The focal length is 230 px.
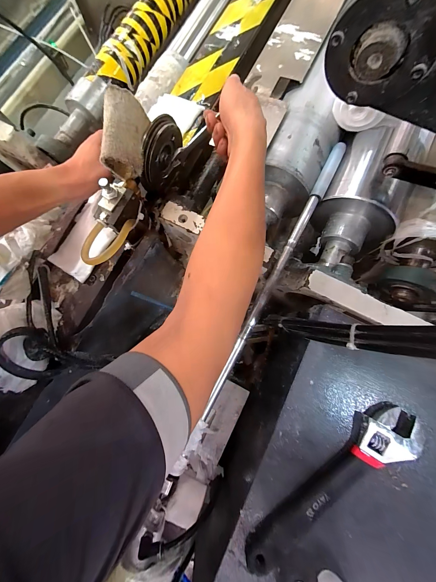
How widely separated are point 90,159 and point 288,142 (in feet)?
1.00

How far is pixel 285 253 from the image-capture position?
367 millimetres

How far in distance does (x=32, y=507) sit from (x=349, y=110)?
55.4 cm

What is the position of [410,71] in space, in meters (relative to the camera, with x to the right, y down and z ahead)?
(0.140, -0.161, 0.165)

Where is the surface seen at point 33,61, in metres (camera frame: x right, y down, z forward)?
(-0.498, -0.621, 0.594)

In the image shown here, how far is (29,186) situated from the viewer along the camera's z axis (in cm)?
27.2

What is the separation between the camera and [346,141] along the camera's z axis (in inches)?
15.66

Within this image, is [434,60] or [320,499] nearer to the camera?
[434,60]

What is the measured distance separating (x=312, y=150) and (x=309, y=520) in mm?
498

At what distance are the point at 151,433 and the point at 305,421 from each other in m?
0.23

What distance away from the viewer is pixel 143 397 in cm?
14.0

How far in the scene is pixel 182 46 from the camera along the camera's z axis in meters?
0.42

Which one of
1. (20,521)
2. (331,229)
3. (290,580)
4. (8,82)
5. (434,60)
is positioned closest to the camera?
(20,521)

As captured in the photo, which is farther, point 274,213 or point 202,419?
point 274,213

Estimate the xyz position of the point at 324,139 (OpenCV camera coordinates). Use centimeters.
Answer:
(18.1, -25.9, 38.5)

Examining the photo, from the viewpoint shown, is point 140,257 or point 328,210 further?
point 328,210

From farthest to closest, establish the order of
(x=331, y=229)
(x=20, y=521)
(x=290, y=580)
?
(x=331, y=229) > (x=290, y=580) > (x=20, y=521)

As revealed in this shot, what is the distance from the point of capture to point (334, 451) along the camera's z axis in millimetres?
283

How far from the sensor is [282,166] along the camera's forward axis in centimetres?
36.6

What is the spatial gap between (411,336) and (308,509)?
0.23 m

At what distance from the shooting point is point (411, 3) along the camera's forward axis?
5.32 inches

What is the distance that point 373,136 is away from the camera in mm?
383

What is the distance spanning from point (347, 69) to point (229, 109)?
124 millimetres
